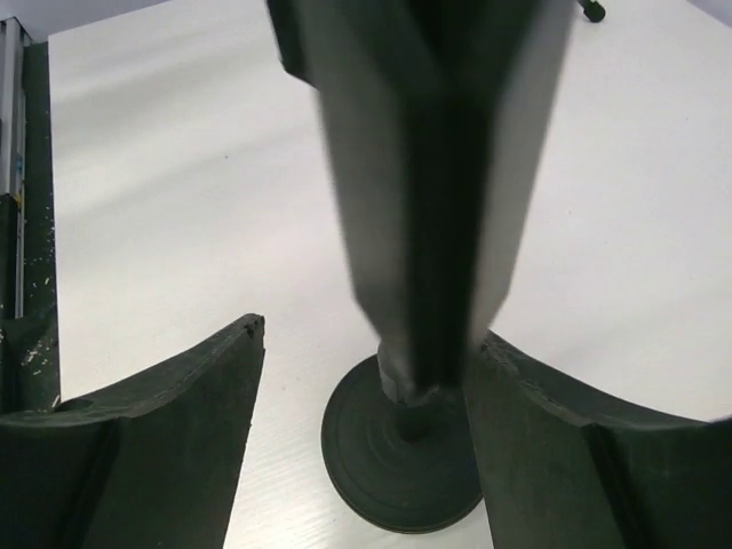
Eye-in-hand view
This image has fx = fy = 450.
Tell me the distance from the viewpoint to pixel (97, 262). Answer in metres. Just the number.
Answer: 0.371
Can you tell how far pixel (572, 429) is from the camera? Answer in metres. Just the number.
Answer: 0.067
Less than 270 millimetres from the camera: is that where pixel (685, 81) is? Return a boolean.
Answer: false
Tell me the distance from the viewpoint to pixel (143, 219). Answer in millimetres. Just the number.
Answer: 392
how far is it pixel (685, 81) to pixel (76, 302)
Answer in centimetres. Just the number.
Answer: 58.2
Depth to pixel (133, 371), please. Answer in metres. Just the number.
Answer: 0.318
